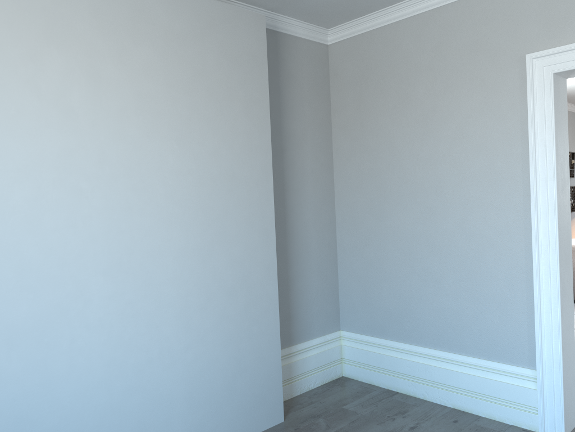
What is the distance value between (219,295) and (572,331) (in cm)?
210

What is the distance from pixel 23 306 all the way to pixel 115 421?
0.74 meters

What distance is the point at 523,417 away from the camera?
2981 mm

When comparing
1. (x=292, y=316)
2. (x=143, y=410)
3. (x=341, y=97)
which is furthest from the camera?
(x=341, y=97)

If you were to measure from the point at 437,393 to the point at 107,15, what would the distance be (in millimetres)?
3055

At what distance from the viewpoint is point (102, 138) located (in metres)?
2.42

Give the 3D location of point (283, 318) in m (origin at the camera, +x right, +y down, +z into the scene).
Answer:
(-0.03, 0.76, 3.61)

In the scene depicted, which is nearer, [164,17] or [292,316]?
[164,17]

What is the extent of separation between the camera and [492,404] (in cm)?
311

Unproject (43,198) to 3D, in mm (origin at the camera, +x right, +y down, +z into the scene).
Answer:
(-1093, -62, 2230)

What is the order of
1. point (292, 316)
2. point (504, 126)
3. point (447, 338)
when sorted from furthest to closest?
point (292, 316), point (447, 338), point (504, 126)

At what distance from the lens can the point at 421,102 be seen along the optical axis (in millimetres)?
3413

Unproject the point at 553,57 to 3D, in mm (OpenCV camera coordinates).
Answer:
(1487, -868, 2780)

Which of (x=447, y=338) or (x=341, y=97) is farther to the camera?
(x=341, y=97)

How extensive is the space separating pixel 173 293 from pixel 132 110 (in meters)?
0.98

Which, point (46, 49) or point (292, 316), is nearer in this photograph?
point (46, 49)

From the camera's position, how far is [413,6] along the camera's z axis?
3.38 m

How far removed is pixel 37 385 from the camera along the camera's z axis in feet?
7.23

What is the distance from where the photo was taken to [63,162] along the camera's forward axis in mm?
2289

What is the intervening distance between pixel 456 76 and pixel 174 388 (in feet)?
8.37

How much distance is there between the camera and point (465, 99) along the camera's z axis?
3.19 metres

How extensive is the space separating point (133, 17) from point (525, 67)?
221 cm

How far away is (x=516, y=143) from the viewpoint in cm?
297
